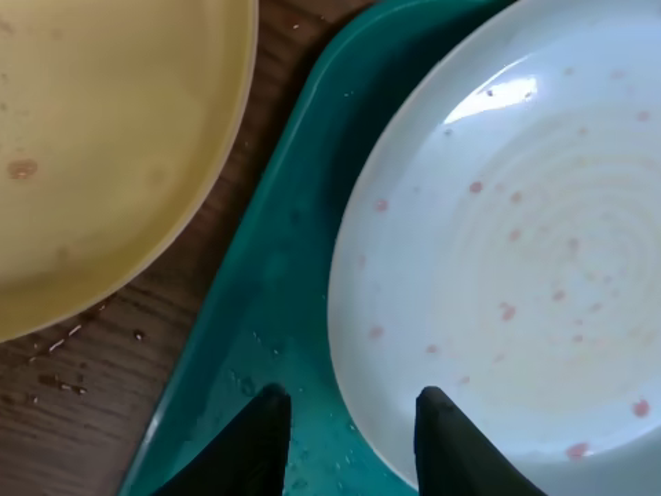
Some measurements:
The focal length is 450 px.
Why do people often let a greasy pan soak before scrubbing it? Soaking in warm, soapy water loosens grease and stuck-on food so it comes off more easily.
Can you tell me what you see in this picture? My two black gripper fingers are near a white plate with reddish spots on a green-blue tray, next to a yellow dish on a dark wooden surface with drops of water.
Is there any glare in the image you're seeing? Yes, there is a bright reflection near the upper edge of the white plate.
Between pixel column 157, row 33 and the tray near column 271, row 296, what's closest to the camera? Pixel column 157, row 33
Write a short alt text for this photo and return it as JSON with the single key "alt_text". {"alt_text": "A white speckled plate on a teal tray beside a yellow dish on dark wood, with two black gripper fingers at the bottom edge."}
